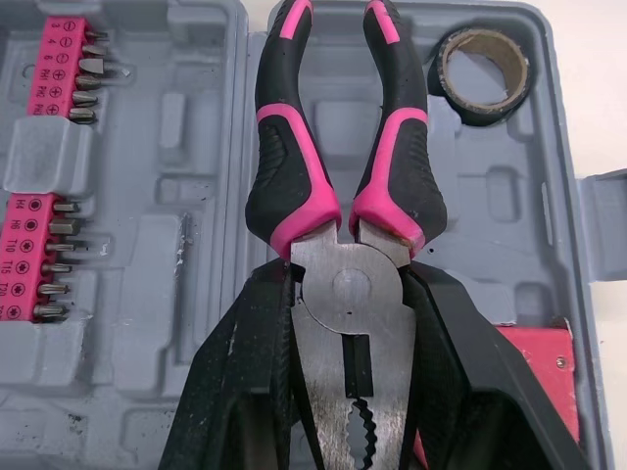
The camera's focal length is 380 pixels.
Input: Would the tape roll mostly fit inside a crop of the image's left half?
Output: no
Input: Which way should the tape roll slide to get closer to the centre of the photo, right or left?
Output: left
